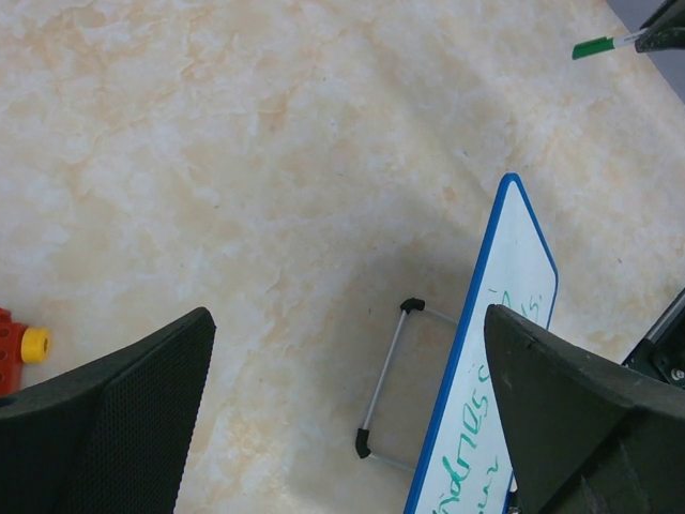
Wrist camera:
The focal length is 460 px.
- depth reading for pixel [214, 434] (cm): 39.1
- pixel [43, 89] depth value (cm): 41.8
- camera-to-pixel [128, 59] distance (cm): 44.6
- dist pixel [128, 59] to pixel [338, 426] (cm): 40.1
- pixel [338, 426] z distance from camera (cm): 42.1
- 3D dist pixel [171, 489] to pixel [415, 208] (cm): 41.7
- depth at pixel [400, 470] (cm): 42.8
